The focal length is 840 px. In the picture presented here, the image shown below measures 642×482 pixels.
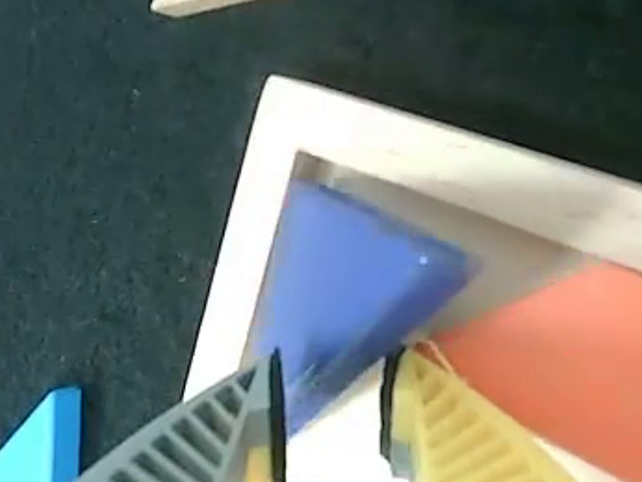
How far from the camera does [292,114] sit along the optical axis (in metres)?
0.144

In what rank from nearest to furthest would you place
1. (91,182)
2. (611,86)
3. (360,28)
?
(611,86), (360,28), (91,182)

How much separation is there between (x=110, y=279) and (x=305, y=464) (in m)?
0.059

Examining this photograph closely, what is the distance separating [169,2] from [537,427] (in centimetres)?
9.9

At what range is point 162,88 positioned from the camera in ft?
0.549

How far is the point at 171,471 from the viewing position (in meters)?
0.100

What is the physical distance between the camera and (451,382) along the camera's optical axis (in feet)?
0.396

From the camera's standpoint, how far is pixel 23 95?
19.3 centimetres

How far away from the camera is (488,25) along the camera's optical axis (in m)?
0.128

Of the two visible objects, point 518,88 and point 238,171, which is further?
point 238,171

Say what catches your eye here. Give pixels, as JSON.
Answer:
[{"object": "purple triangle", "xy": [338, 279]}]

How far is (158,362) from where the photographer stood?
169 mm

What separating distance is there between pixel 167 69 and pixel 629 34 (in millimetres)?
88

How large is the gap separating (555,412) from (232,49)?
8.5cm

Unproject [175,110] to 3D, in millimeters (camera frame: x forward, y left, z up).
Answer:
(165, 28, 25)

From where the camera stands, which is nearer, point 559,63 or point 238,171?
point 559,63

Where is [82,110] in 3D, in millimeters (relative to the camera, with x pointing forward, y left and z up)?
(181, 51, 28)

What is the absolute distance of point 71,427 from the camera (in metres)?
0.183
